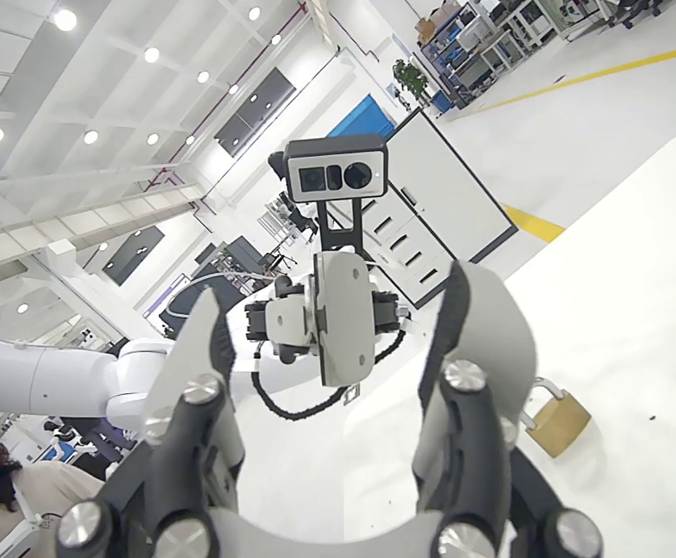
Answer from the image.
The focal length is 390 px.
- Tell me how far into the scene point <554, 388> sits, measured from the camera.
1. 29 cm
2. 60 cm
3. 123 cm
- 1.
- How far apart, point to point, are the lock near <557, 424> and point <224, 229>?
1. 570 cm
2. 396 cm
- 1.
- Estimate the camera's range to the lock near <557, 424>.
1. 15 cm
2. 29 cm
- 2.
